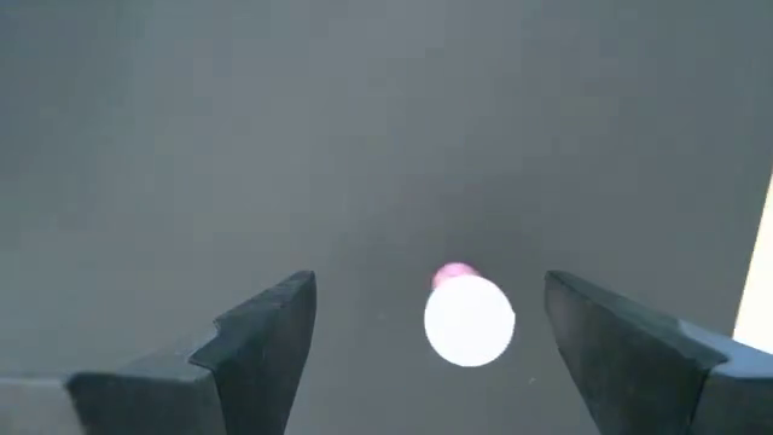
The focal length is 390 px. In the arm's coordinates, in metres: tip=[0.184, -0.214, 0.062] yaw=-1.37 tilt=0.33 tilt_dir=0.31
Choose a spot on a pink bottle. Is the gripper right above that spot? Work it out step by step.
Pink bottle: at (468, 317)
Where the gripper would land: (418, 260)
Error right in the image ≈ 0.013 m
Error up in the image ≈ -0.010 m
Image right, in the arm's axes = (cos(yaw), sin(yaw)) = (cos(-1.37), sin(-1.37)) = (0.199, -0.980)
Image up, in the arm's axes = (-sin(yaw), cos(yaw)) = (0.980, 0.199)
Move = error right * image right + error up * image up = 0.013 * (0.199, -0.980) + (-0.010) * (0.980, 0.199) = (-0.007, -0.015) m
Target = tip + move = (0.184, -0.214) + (-0.007, -0.015) = (0.177, -0.229) m
Length of the move = sqrt((-0.007)^2 + (-0.015)^2) = 0.017 m
Lined up (within 0.02 m)? 0.017 < 0.02, so yes
